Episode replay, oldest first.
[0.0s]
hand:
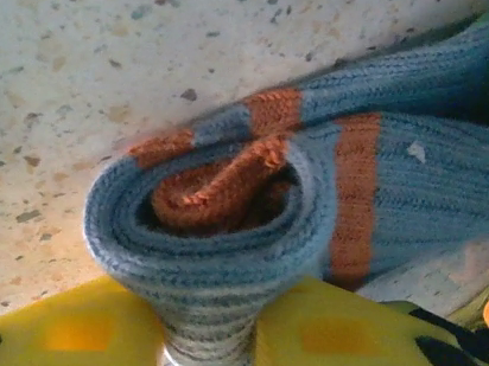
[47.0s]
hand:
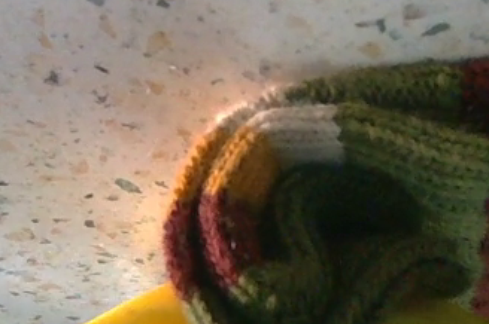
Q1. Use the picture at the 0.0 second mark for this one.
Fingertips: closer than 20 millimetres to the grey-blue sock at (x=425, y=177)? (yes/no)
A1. No

